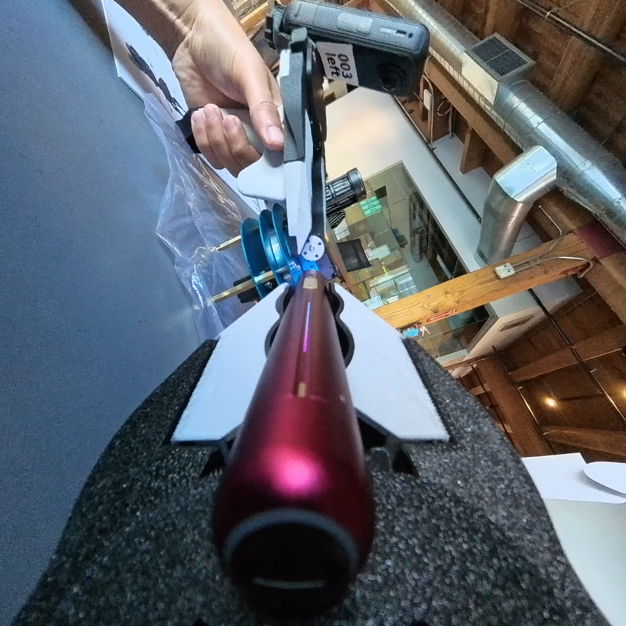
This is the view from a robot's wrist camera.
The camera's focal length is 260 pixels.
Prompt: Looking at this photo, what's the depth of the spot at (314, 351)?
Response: 0.071m

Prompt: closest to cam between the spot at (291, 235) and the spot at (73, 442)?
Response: The spot at (73, 442)

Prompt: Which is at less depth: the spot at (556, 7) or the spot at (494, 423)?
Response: The spot at (494, 423)

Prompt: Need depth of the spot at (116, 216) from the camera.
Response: 0.156m

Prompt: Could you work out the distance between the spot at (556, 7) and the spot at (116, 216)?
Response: 4.337m

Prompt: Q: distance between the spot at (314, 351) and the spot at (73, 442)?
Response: 0.100m

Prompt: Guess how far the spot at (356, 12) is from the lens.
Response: 0.190m

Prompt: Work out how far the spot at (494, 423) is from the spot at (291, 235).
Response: 0.167m

